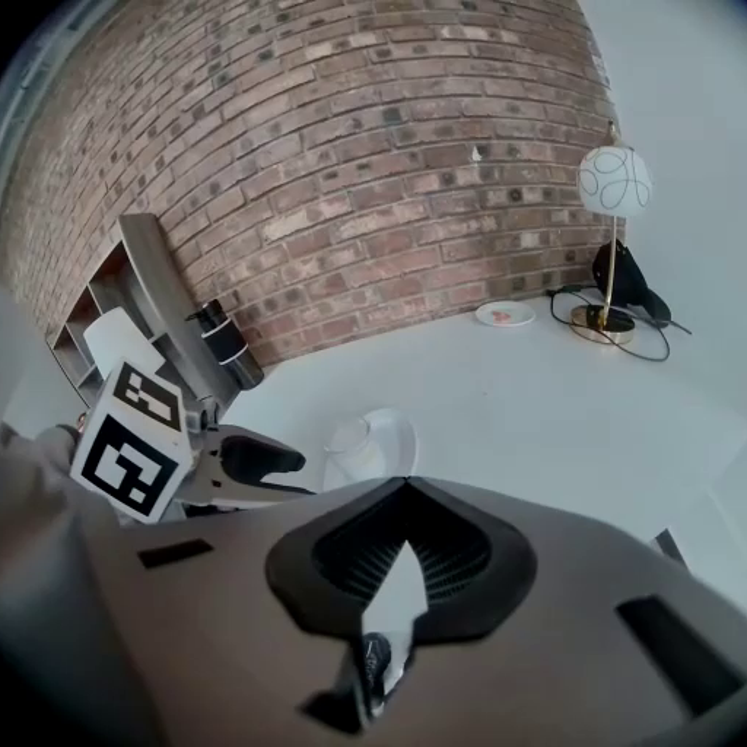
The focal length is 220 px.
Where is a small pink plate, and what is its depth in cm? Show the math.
Location: (505, 314)
Opposite edges: (474, 313), (533, 313)
Size in the image = 533 - 474 = 59 px
Real size ≈ 15.1 cm
Distance = focal length * real size / size in the image = 220 * 15.1 / 59 = 56.3 cm
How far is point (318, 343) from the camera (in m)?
0.612
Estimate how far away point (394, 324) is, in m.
0.605
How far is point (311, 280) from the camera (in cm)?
51.2
